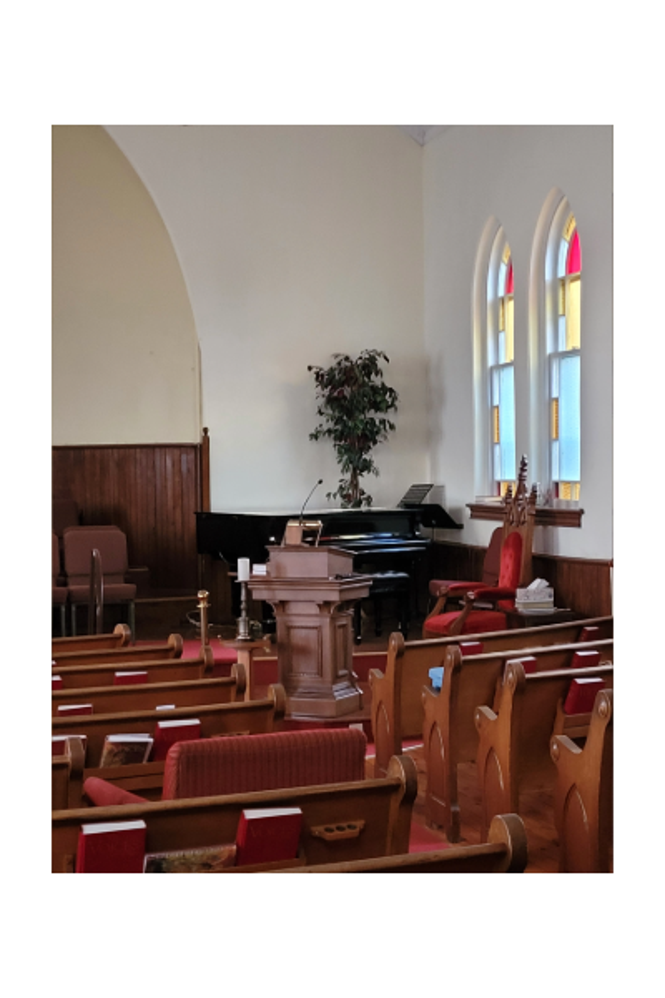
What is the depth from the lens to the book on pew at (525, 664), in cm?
436.3
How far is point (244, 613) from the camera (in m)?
5.992
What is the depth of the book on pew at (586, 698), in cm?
407.8
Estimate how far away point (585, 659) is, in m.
4.523
